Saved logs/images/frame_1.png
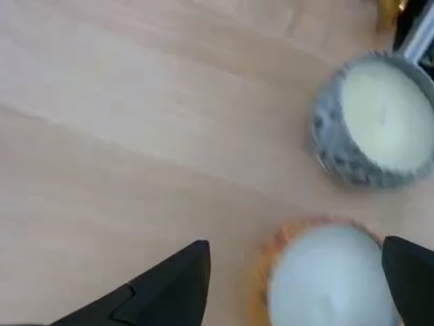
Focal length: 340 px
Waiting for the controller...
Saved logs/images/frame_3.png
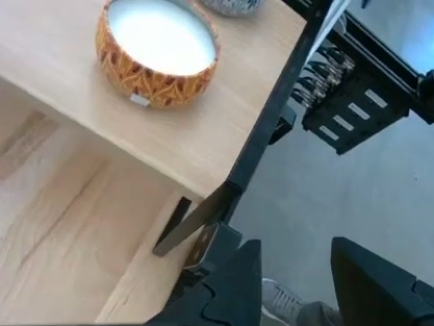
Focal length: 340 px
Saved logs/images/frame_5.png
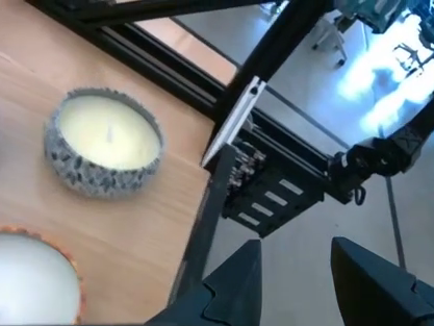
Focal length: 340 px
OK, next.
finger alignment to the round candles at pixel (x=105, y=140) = 100 millimeters to the left, 17 millimeters up
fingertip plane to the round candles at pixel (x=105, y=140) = 92 millimeters
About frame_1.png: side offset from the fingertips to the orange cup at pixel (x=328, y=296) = 15 millimeters to the right
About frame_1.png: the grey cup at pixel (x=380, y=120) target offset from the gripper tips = 43 millimeters to the right, 33 millimeters up, 58 millimeters forward
